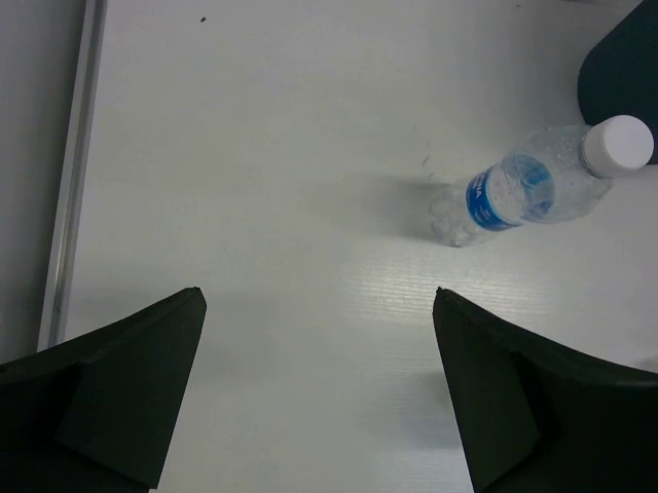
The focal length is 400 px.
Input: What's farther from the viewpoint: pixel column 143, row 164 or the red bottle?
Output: Red bottle not visible.
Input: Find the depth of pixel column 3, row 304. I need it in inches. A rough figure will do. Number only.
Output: 15
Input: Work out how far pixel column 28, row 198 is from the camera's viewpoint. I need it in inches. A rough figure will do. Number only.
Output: 16
